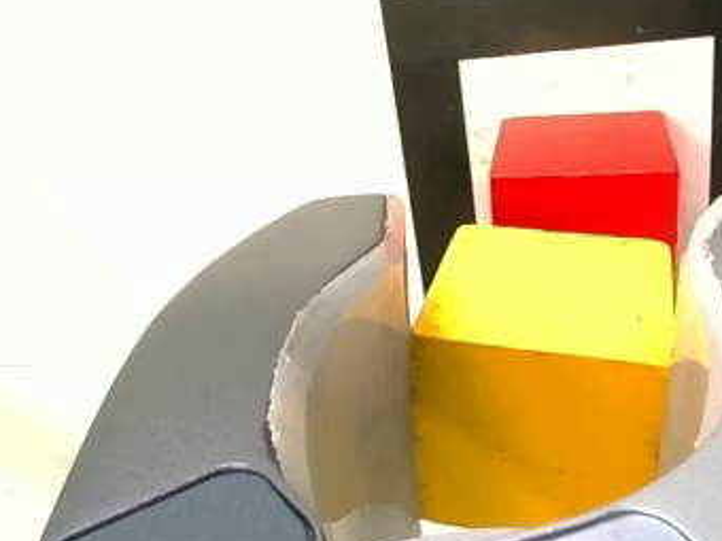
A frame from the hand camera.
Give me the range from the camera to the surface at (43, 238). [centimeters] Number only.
26.6
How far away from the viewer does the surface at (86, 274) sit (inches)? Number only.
10.6
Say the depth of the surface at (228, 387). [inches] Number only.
3.3
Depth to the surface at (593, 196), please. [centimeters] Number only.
17.6
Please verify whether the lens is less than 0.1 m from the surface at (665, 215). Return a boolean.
False
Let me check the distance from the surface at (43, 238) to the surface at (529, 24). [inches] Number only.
6.4
